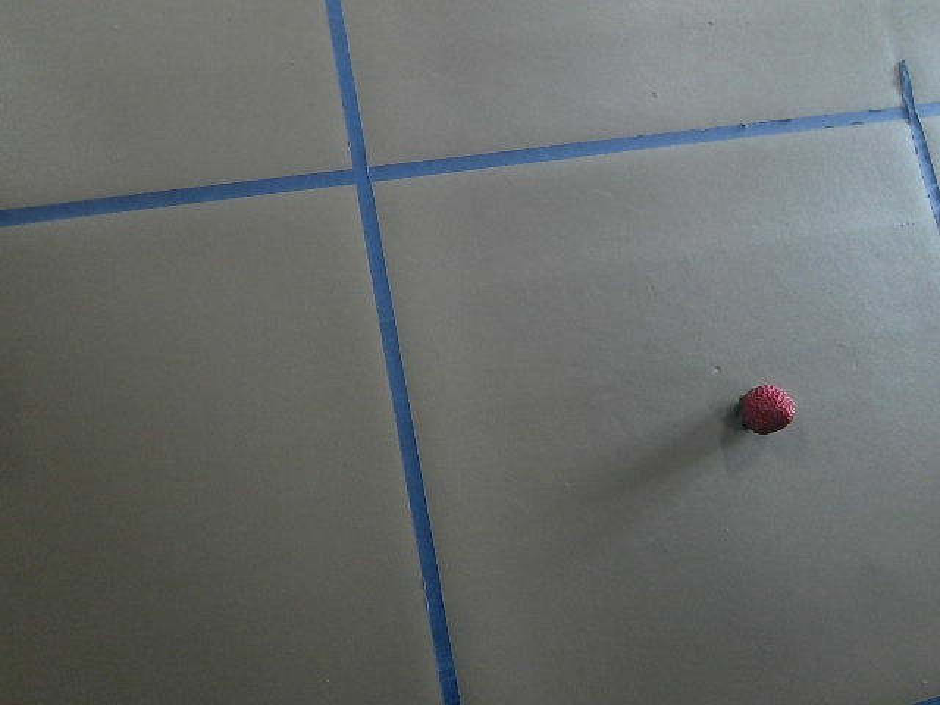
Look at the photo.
the strawberry at (767,409) real width ... 3.2 cm
viewer distance to the strawberry at (767,409) ... 41.6 cm
